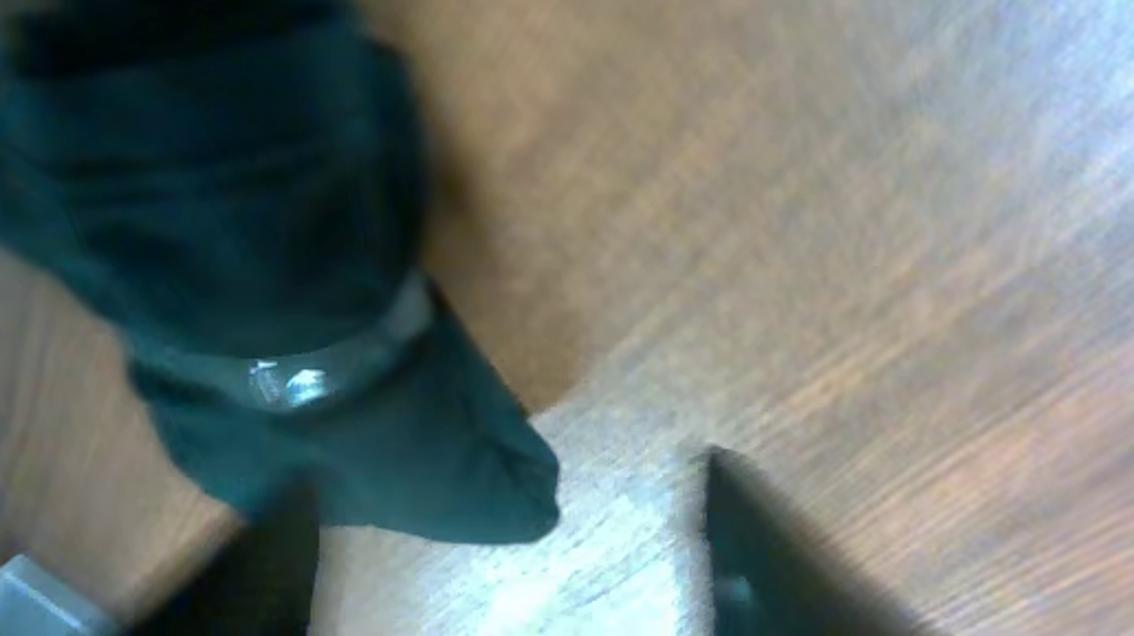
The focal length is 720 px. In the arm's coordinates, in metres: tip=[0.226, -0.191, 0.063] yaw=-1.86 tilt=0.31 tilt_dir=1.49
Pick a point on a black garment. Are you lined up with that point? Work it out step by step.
Black garment: at (175, 150)
Going straight down, the gripper lands at: (587, 233)
Gap right in the picture ≈ -0.067 m
Gap up in the picture ≈ 0.029 m
Picture right, in the arm's axes = (cos(yaw), sin(yaw)) = (cos(-1.86), sin(-1.86)) = (-0.285, -0.958)
Picture up, in the arm's axes = (-sin(yaw), cos(yaw)) = (0.958, -0.285)
Move = gap right × picture right + gap up × picture up = -0.067 × (-0.285, -0.958) + 0.029 × (0.958, -0.285) = (0.047, 0.056) m
Goal = tip + move = (0.226, -0.191) + (0.047, 0.056) = (0.273, -0.135) m
Distance to move = √(0.047² + 0.056²) = 0.073 m
Lined up (within 0.02 m)? 0.073 ≥ 0.02, so no
